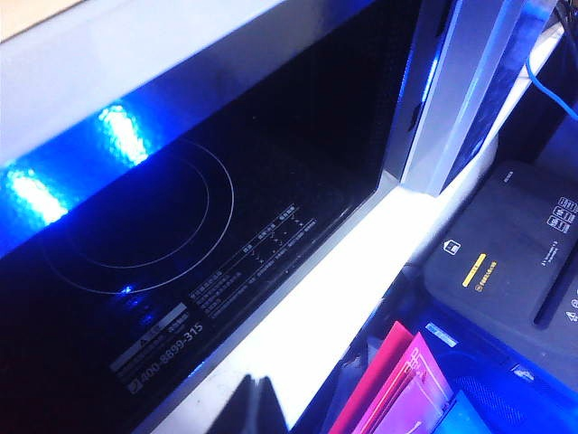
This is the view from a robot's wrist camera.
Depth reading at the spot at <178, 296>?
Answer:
31.1 cm
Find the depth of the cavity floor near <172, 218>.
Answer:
35.4 cm
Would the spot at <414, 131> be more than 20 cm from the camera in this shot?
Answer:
Yes
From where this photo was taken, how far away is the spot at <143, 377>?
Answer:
27.8 cm
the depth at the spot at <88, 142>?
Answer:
11.0 cm
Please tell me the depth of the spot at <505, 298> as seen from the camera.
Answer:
61.0 cm
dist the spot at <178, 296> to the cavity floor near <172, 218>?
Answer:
7.5 cm
